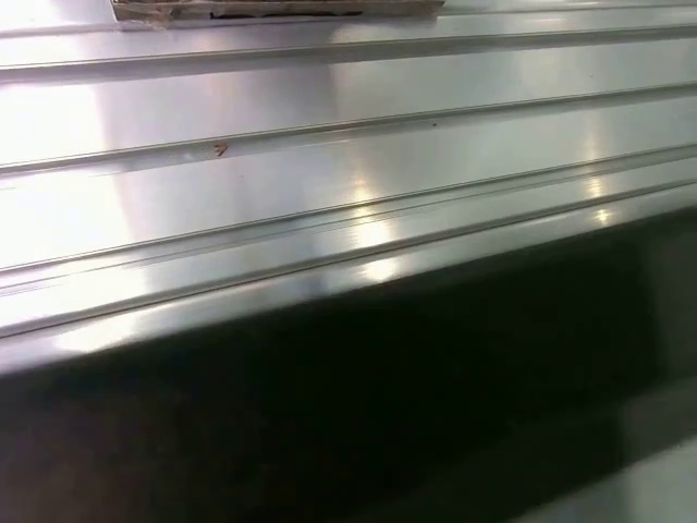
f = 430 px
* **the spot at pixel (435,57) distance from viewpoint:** 0.23m
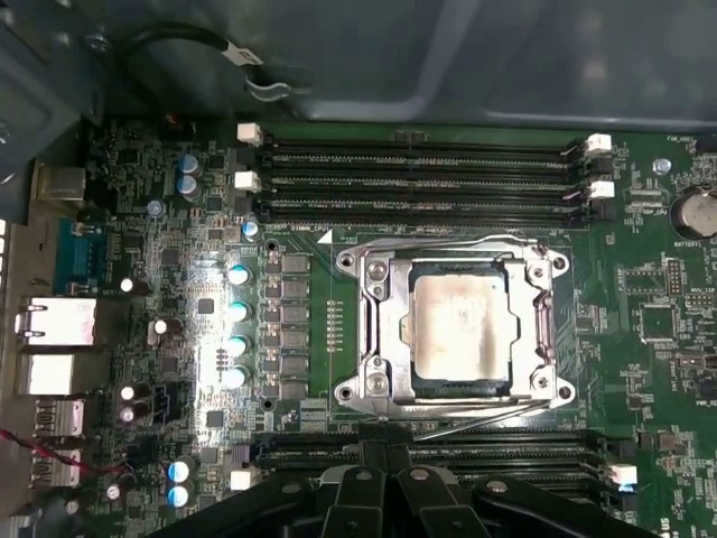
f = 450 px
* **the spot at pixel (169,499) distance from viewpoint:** 0.17m
